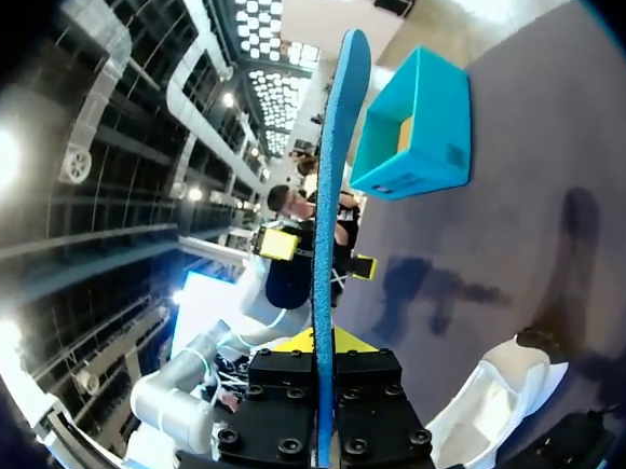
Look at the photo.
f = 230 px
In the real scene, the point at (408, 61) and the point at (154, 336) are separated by 7.76 m, point to point.
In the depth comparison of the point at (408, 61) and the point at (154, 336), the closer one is the point at (408, 61).
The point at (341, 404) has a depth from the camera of 0.06 m.
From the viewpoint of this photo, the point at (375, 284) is 0.65 m away.
